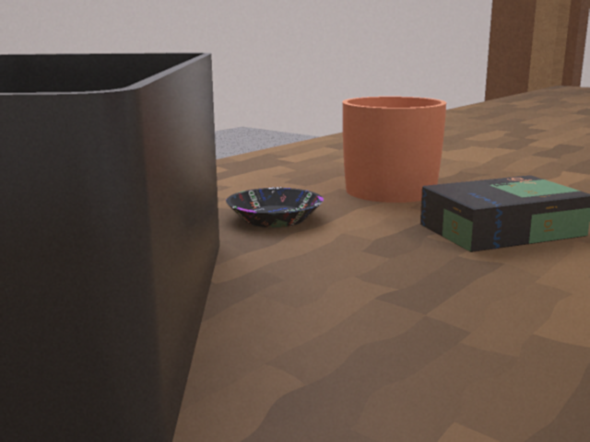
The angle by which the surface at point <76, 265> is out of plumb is 0 degrees.
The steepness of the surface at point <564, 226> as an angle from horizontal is 90 degrees.
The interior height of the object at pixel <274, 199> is 10mm.
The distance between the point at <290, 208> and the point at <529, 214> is 157mm.
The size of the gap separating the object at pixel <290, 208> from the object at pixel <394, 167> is 46mm.
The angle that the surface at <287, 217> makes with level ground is 48 degrees.
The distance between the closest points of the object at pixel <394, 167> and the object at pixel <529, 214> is 50mm.
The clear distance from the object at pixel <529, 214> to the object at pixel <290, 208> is 64mm.
